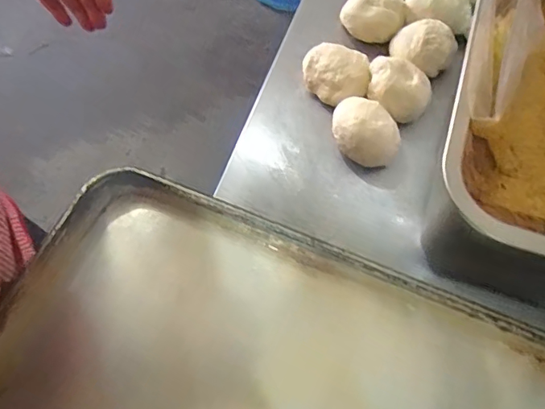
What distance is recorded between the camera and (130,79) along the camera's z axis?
5.096 feet

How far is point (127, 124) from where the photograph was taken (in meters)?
1.460

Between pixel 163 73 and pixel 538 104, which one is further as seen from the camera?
pixel 163 73

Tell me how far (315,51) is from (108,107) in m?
1.120

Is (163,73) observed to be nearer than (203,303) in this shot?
No

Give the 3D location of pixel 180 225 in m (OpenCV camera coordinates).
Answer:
(-0.081, 0.018, 0.426)

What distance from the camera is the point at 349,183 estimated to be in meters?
0.505

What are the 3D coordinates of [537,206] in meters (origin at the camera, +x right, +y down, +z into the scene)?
(0.240, 0.002, 0.433)

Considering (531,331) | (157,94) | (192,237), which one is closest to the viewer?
(531,331)

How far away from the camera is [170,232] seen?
16.76 inches

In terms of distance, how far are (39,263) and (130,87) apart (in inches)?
49.39

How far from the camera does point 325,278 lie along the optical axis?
0.404 m

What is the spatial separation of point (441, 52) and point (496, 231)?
0.283 metres

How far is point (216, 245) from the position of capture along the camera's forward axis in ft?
1.367

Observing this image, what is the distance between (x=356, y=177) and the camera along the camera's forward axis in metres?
0.507

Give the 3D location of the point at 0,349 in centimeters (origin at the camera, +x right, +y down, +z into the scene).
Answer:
(-21.3, 11.3, 38.2)

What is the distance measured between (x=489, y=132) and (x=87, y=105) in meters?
1.352

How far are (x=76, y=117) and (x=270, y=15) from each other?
2.300 feet

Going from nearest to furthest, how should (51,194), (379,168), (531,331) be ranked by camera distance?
(531,331), (379,168), (51,194)

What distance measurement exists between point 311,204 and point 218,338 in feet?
0.586

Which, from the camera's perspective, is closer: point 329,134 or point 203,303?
point 203,303

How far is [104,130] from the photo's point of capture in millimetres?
1445

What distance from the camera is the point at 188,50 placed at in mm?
1594
